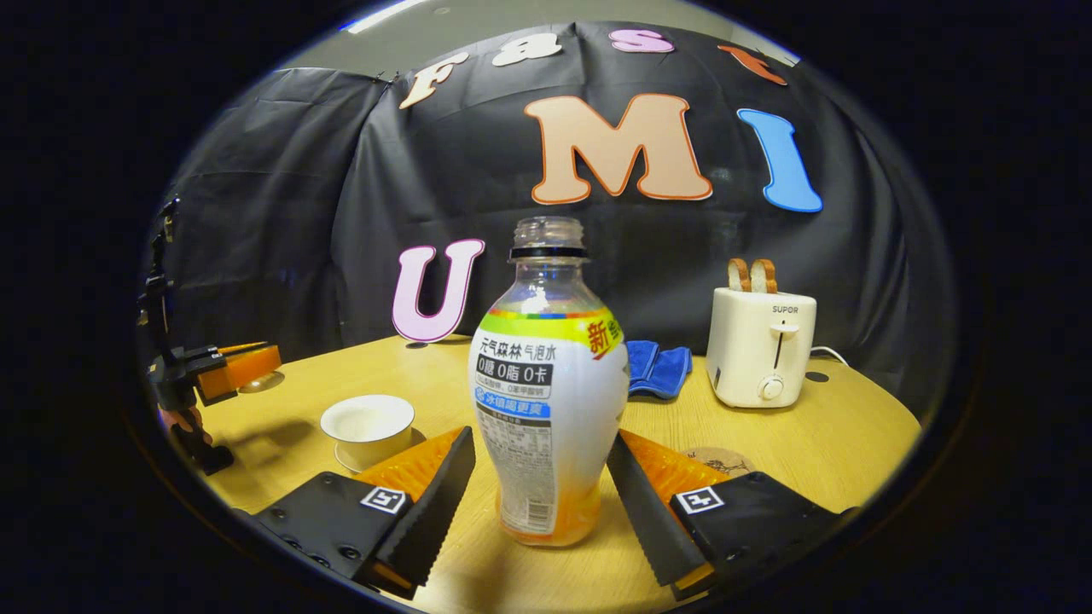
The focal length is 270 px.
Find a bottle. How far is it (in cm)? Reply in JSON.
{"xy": [549, 392], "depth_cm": 8.3}
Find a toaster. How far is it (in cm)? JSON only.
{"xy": [762, 345], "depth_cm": 24.9}
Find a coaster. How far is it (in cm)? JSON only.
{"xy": [716, 460], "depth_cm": 18.3}
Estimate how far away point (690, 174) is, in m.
0.43
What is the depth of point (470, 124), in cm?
57.3
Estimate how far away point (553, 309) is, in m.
0.09
